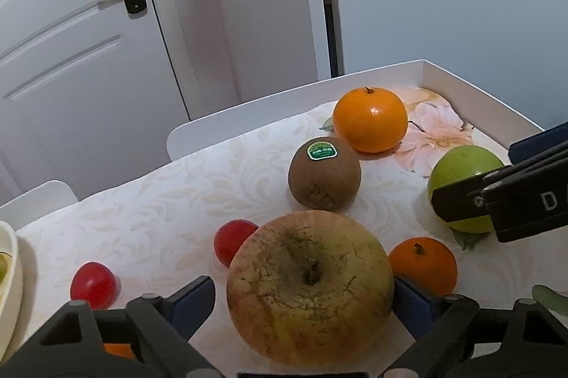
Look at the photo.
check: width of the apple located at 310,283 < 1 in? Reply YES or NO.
NO
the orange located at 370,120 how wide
about 6 cm
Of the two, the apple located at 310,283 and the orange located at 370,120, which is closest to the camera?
the apple
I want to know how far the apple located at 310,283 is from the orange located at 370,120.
about 16 cm
